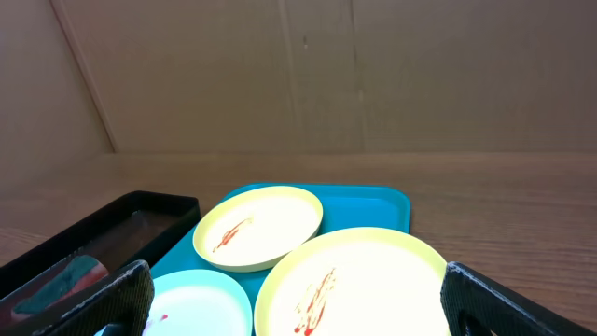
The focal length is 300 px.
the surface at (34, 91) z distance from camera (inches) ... 33.4
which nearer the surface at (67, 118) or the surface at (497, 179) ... surface at (497, 179)
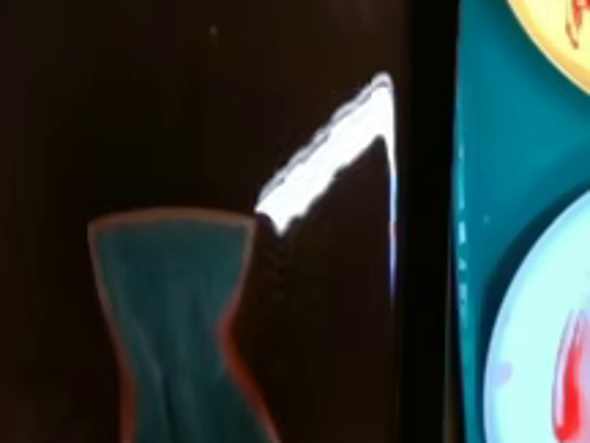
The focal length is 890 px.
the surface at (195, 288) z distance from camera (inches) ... 12.7
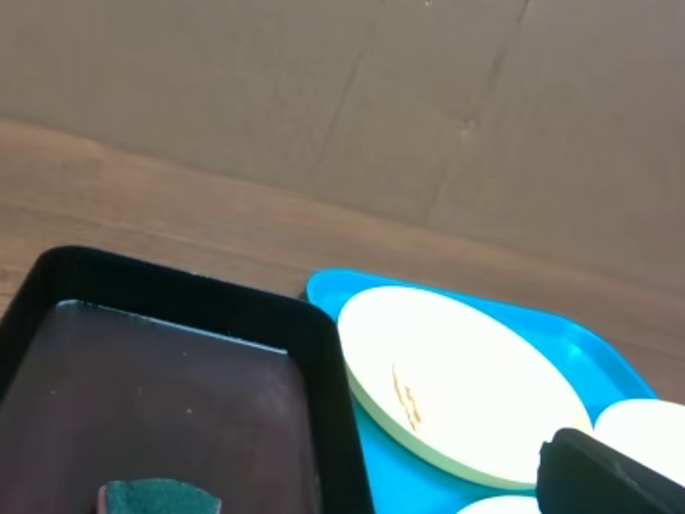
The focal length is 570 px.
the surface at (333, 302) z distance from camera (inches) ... 18.1
